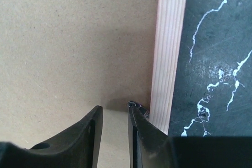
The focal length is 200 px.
forward distance from the gripper tips along the gripper's pointing direction to the board at [35, 39]	1.5 inches.
the board at [35, 39] left-right relation to gripper	Left.
